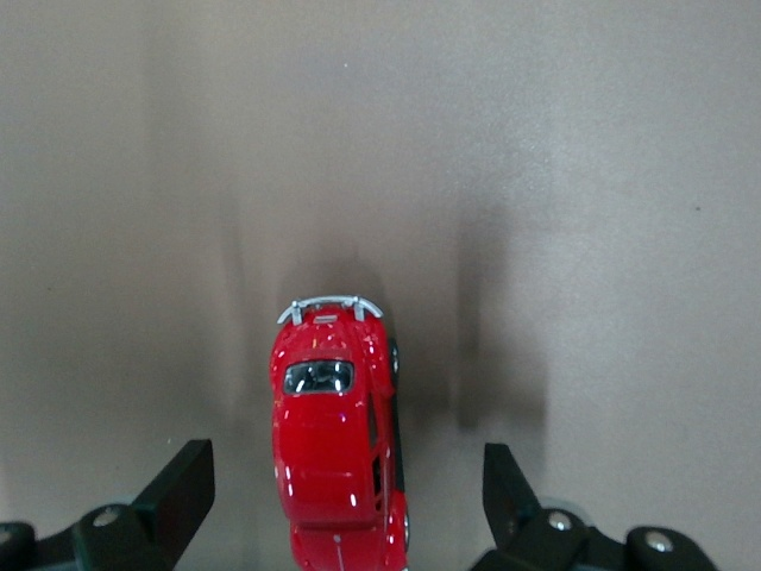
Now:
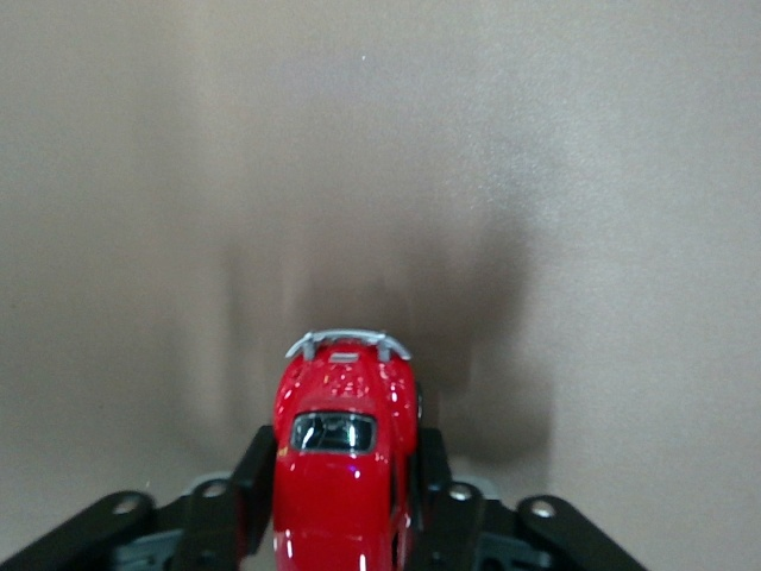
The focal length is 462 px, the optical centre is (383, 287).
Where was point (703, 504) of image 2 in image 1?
[646, 440]
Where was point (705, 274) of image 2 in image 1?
[640, 241]
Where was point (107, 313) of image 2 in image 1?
[130, 291]
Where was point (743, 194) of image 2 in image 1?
[669, 172]
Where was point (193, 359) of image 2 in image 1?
[206, 329]
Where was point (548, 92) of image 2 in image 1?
[502, 89]
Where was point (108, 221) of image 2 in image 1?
[130, 211]
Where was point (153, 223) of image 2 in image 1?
[169, 211]
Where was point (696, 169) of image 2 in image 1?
[629, 152]
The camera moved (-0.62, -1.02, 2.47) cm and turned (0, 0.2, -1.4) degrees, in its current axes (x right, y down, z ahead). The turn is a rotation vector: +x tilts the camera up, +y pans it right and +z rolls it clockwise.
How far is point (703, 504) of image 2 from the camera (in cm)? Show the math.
In image 1: (646, 440)
Lens distortion: small
Without the rotation = (646, 440) rotated by (0, -0.2, 1.4) degrees = (640, 446)
Parallax in x = 640 - 703 = -63 px
Pixels from centre = 640 - 383 = 257 px
Depth = (focal length * move right - pixels from centre * move ahead) / parallax = (462 * (-0.62) - 257 * 2.47) / (-63) = (-286.44 - 634.79) / (-63) = -921.23 / (-63) = 14.6 cm
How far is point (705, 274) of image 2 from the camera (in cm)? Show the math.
In image 1: (640, 241)
Lens distortion: small
Without the rotation = (640, 241) rotated by (0, -0.2, 1.4) degrees = (639, 247)
Parallax in x = 639 - 705 = -66 px
Pixels from centre = 639 - 383 = 256 px
Depth = (focal length * move right - pixels from centre * move ahead) / parallax = (462 * (-0.62) - 256 * 2.47) / (-66) = (-286.44 - 632.32) / (-66) = -918.76 / (-66) = 13.9 cm
